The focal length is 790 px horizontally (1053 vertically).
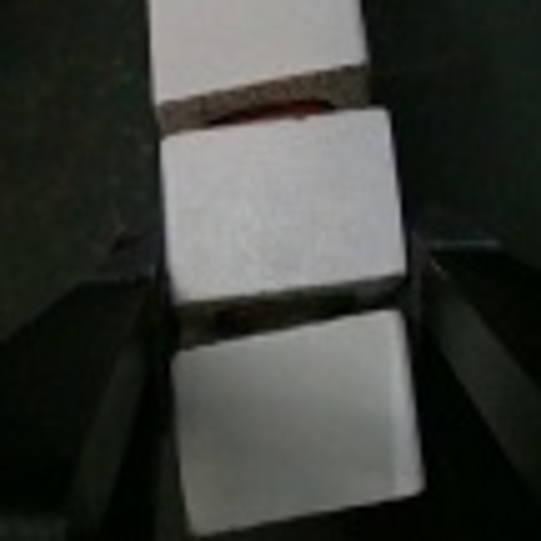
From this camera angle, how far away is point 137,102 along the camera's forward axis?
0.587ft

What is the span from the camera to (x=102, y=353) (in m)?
0.094

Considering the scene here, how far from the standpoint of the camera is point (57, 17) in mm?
187

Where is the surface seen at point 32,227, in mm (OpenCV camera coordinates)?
(-57, -8, 185)

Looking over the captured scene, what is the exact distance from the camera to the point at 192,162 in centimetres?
12.2

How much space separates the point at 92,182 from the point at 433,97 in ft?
0.257

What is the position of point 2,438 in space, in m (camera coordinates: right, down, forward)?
(-0.026, 0.012, 0.079)

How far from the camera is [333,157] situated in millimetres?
121

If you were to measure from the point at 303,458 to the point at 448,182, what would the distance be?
0.207 ft

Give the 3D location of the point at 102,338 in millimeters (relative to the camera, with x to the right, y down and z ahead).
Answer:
(-21, 6, 97)

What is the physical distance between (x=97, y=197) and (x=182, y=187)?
2.53 inches

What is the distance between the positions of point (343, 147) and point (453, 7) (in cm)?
5.3

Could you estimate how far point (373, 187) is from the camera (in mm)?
120

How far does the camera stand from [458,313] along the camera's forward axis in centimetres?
10.4

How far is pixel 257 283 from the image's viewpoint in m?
0.119

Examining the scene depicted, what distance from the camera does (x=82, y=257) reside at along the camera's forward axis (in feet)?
0.594
